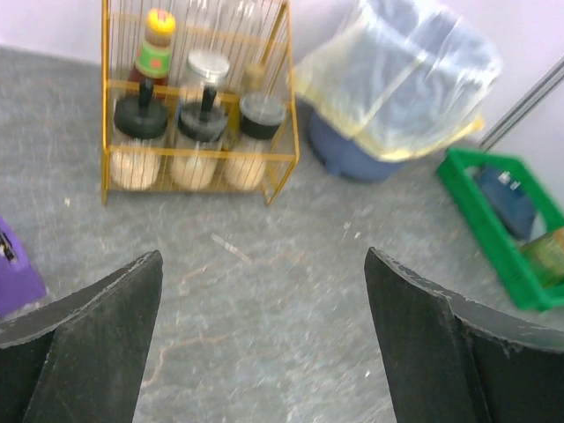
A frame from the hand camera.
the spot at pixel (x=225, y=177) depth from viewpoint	56.3 cm.
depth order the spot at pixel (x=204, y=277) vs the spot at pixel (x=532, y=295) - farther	The spot at pixel (x=532, y=295).
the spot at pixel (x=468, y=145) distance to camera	102.5 cm.
